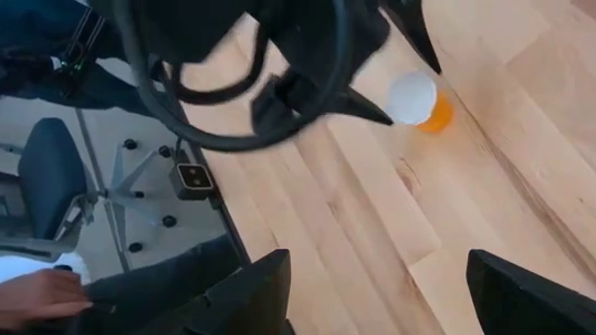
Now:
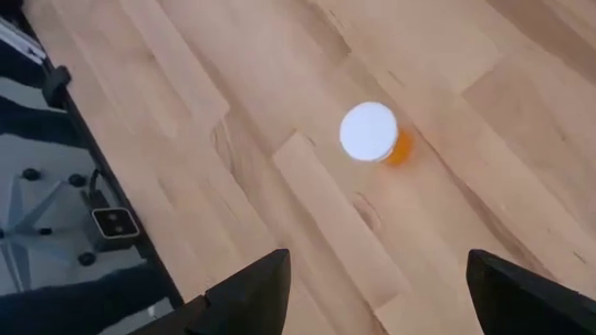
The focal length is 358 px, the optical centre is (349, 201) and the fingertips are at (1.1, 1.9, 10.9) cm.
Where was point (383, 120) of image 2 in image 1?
[422, 86]
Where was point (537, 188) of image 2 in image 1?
[573, 157]
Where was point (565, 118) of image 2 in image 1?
out of view
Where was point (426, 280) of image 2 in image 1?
[457, 240]
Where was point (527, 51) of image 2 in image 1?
[576, 22]
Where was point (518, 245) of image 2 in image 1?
[548, 213]
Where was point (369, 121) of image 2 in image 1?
[411, 86]
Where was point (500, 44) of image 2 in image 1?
[549, 16]
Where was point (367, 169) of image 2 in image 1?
[410, 136]
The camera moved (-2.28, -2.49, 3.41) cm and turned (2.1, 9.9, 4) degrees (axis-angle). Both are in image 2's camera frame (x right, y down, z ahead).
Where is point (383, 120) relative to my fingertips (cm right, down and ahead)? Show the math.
Same point in image 1: (422, 86)
Lens distortion: small
Without the rotation = (422, 86) rotated by (-2.1, -9.9, -4) degrees = (351, 100)
Parallax in x = 351 − 383 = -32 px
Pixels from centre = 351 − 349 = 2 px
Depth = (focal length × move right − pixels from centre × move ahead) ÷ parallax = (358 × (-2.28) − 2 × 3.41) ÷ (-32) = (-816.24 − 6.82) ÷ (-32) = -823.06 ÷ (-32) = 25.7 cm
Right of the camera = (x − centre x) × depth ÷ focal length = (383 − 349) × 25.7 ÷ 358 = 2.4 cm
Down from the camera = (y − centre y) × depth ÷ focal length = (120 − 201) × 25.7 ÷ 358 = -5.8 cm
Offset = (right, down, depth) − fingertips = (2.4, -5.8, 25.7) − (1.1, 1.9, 10.9) = (1.3, -7.7, 14.8) cm
Would the fingertips close on that exact spot? no
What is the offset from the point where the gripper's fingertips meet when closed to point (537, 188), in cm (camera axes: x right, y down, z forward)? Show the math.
Same point in image 1: (573, 157)
Lens distortion: small
Without the rotation = (573, 157) rotated by (-2.1, -9.9, -4) degrees = (491, 161)
Parallax in x = 491 − 537 = -46 px
Pixels from centre = 491 − 349 = 142 px
Depth = (focal length × move right − pixels from centre × move ahead) ÷ parallax = (358 × (-2.28) − 142 × 3.41) ÷ (-46) = (-816.24 − 484.22) ÷ (-46) = -1300.46 ÷ (-46) = 28.3 cm
Right of the camera ≈ 15.0 cm
Down from the camera ≈ -1.1 cm
Offset = (right, down, depth) − fingertips = (15.0, -1.1, 28.3) − (1.1, 1.9, 10.9) = (13.9, -3.0, 17.4) cm
Would the fingertips close on that exact spot? no
